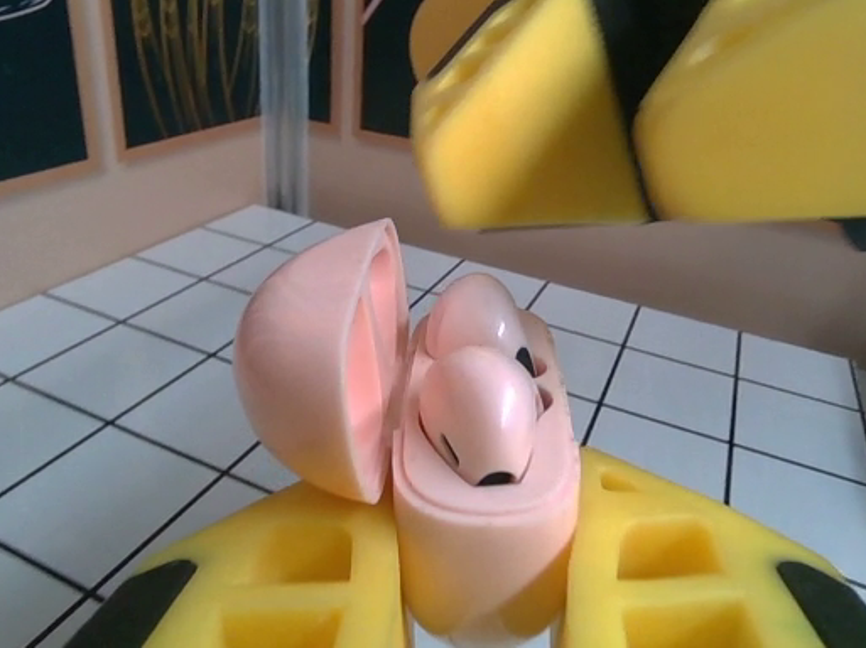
**Real-world size check: the lid or the seated earbud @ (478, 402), which is smaller?
[a] the seated earbud
[b] the lid**
a

**If the salmon-pink charging case @ (328, 361) stays put, which way does the seated earbud go to reach it, right or left?
[a] right
[b] left**
b

**Seen from the wrist camera, is moving the lid toward the seated earbud a move to the right or to the left?
[a] right
[b] left**
a

